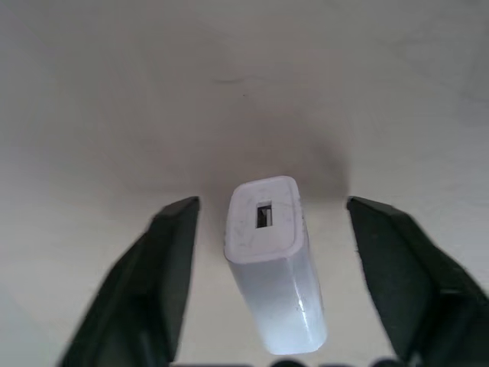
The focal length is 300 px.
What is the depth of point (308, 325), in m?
0.095
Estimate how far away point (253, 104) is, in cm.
8.7
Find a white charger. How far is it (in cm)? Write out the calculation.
Pixel: (263, 230)
Endpoints: (234, 277), (311, 260)
Span in pixels = √((311 − 234)² + (277 − 260)²) = 79 px
Actual span ≈ 2.2 cm
Depth = focal length × actual span / span in pixels = 300 × 2.2 / 79 = 8.4 cm
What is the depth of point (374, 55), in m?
0.078
